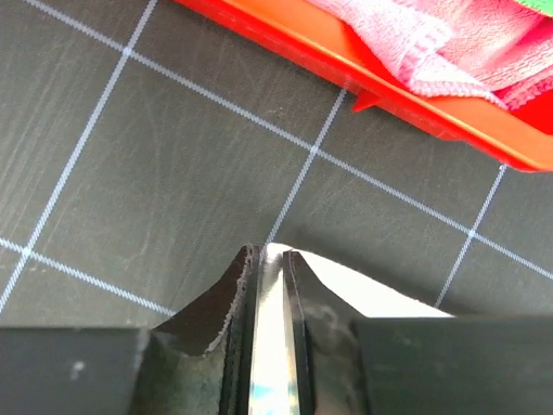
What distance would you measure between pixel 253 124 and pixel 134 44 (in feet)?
0.224

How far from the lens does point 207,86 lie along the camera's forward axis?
212mm

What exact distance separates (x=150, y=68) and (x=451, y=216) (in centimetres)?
17.9

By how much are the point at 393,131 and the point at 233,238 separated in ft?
0.338

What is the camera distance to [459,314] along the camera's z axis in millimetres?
245

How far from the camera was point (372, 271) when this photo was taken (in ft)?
0.765

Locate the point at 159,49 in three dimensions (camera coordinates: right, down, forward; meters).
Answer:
(-0.057, -0.077, 0.208)

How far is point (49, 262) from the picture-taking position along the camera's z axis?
0.206 meters

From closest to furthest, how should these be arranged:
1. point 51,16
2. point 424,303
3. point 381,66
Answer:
point 381,66 → point 51,16 → point 424,303

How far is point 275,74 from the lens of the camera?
0.713ft

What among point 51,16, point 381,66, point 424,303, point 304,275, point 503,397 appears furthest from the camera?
point 424,303

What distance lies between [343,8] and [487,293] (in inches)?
7.32

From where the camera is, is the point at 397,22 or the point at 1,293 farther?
the point at 1,293

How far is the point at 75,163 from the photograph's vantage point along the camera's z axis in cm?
20.5

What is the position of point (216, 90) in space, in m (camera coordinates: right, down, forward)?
(-0.030, -0.058, 0.213)

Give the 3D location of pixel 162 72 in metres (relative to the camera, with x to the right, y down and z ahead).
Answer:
(-0.056, -0.066, 0.208)

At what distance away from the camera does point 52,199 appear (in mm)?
204

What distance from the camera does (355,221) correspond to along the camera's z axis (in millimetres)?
229

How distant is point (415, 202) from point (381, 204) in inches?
0.80

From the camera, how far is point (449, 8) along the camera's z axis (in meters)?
0.159

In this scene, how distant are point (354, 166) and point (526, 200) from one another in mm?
108

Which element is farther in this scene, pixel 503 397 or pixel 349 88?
pixel 349 88

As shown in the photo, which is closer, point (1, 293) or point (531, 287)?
point (1, 293)
